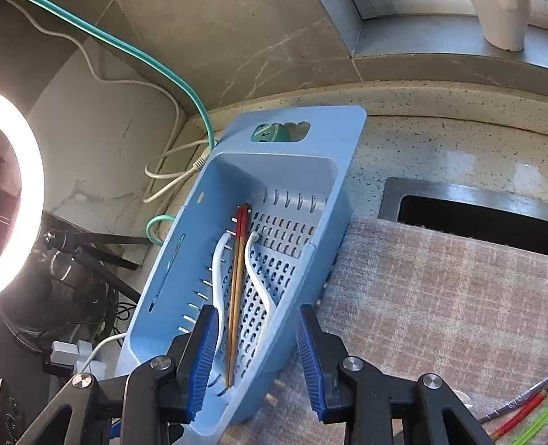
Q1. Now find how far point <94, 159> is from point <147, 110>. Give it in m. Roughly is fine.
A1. 0.13 m

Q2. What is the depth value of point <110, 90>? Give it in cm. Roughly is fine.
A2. 36 cm

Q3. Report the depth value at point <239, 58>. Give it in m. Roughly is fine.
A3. 0.32 m

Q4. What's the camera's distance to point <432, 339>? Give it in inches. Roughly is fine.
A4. 6 in

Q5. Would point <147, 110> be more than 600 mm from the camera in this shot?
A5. no

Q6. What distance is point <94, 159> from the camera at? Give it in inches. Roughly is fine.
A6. 15 in

